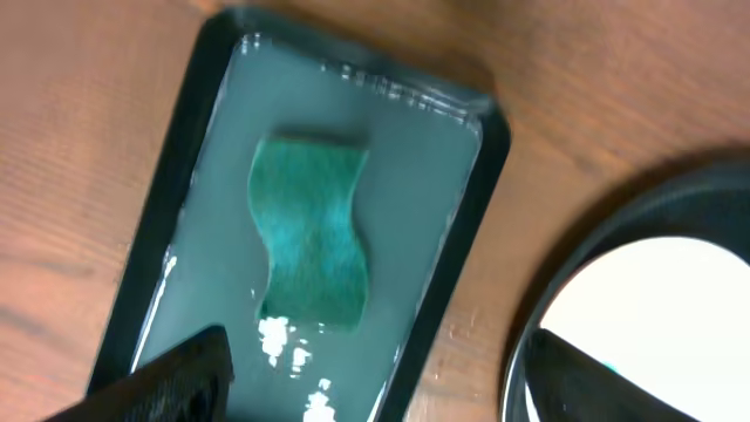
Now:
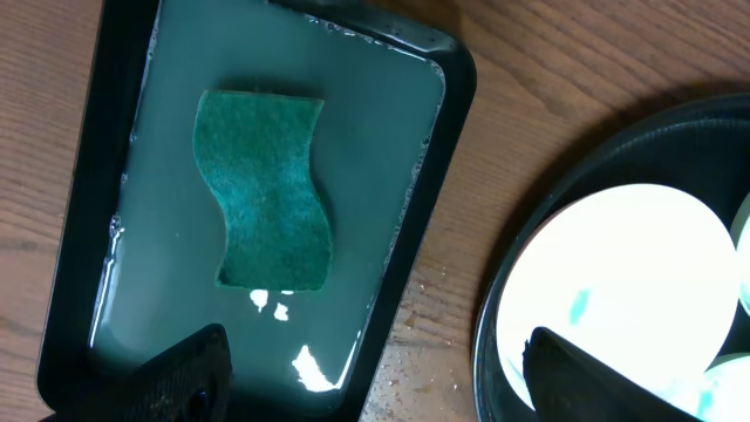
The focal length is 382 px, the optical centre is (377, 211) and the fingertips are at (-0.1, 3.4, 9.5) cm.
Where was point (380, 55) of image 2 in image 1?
[421, 113]
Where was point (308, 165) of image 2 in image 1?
[350, 211]
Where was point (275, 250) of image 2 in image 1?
[314, 289]
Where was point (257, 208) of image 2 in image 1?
[300, 248]
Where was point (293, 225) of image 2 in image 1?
[333, 266]
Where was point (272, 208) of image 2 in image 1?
[314, 249]
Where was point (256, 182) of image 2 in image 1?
[302, 224]
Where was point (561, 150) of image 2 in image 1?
[589, 206]
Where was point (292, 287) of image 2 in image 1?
[327, 325]
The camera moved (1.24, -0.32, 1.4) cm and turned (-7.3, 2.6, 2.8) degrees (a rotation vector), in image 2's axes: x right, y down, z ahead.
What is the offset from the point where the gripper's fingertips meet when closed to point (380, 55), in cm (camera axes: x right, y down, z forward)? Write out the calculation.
In image 1: (421, 113)
Lens distortion: small
With the camera's turn undone = (421, 113) rotated by (7.3, -2.6, -2.8) degrees = (399, 58)
Shift in x = 399 - 380 = 19 px
Pixels from centre = 399 - 377 = 22 px
Depth = (focal length * move right - pixels from centre * move ahead) / shift = (382 * 1.24 - 22 * 1.4) / 19 = (473.68 - 30.8) / 19 = 442.88 / 19 = 23.3 cm
Right of the camera = (x - centre x) * depth / focal length = (380 - 377) * 23.3 / 382 = 0.2 cm
Down from the camera = (y - centre y) * depth / focal length = (55 - 211) * 23.3 / 382 = -9.5 cm
From the fingertips = (right, down, depth) - fingertips = (0.2, -9.5, 23.3) - (-0.1, 3.4, 9.5) = (0.3, -12.9, 13.8) cm
Would the fingertips close on that exact spot? no
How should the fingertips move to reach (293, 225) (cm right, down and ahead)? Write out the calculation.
In image 1: (333, 266)
Lens distortion: small
With the camera's turn undone = (333, 266) rotated by (7.3, -2.6, -2.8) degrees = (317, 220)
Shift in x = 317 - 293 = 24 px
Pixels from centre = 317 - 377 = -60 px
Depth = (focal length * move right - pixels from centre * move ahead) / shift = (382 * 1.24 - (-60) * 1.4) / 24 = (473.68 - (-84)) / 24 = 557.68 / 24 = 23.2 cm
Right of the camera = (x - centre x) * depth / focal length = (293 - 377) * 23.2 / 382 = -5.1 cm
Down from the camera = (y - centre y) * depth / focal length = (225 - 211) * 23.2 / 382 = 0.9 cm
From the fingertips = (right, down, depth) - fingertips = (-5.1, 0.9, 23.2) - (-0.1, 3.4, 9.5) = (-5.0, -2.5, 13.7) cm
Would the fingertips close on that exact spot? no
